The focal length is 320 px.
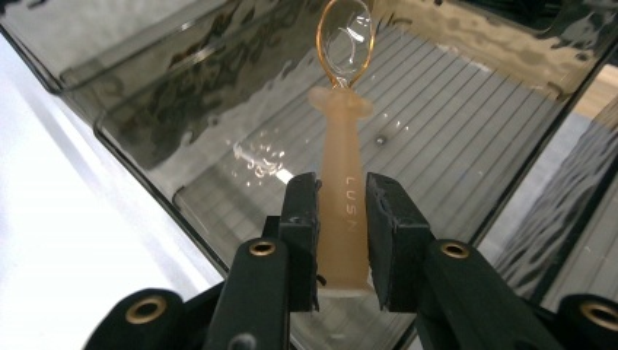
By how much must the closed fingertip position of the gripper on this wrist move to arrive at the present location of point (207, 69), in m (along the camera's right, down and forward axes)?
(-0.064, -0.064, 0.060)

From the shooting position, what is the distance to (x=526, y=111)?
0.736 feet

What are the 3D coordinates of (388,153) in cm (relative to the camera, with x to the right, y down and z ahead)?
(5.4, -1.4, 21.4)

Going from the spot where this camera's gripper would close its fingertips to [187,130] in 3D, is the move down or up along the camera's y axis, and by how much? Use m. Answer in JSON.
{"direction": "up", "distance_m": 0.033}

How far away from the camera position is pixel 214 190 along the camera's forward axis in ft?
0.683

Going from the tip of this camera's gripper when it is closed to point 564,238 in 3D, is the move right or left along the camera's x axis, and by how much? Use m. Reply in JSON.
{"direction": "right", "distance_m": 0.075}

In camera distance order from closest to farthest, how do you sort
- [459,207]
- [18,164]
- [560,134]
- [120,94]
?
1. [120,94]
2. [459,207]
3. [560,134]
4. [18,164]

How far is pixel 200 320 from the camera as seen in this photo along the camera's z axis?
0.204ft

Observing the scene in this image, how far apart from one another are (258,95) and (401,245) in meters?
0.170

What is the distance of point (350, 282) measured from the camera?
0.080 meters

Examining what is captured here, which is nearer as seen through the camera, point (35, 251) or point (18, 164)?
point (35, 251)

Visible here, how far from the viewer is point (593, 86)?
21.7cm

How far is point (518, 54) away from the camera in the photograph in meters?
0.237

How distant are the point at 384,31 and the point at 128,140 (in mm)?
231

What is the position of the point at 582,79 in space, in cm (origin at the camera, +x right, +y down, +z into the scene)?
(18.6, -6.5, 21.4)

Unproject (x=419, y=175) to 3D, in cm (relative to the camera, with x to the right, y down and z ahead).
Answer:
(7.1, 0.0, 20.4)

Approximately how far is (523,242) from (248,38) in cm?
18.0

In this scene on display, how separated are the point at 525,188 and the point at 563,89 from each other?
0.302 ft

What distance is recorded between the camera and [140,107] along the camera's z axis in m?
0.155

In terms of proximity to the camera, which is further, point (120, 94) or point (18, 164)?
point (18, 164)

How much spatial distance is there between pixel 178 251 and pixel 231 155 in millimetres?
72

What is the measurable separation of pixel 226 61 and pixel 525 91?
0.215 meters

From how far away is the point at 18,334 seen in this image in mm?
171

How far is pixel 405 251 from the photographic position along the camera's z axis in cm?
6.9

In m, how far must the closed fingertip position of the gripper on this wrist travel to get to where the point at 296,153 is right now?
0.110

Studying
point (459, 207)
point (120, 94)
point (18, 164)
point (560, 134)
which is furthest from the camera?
point (18, 164)

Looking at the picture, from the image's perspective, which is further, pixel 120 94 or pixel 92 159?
pixel 92 159
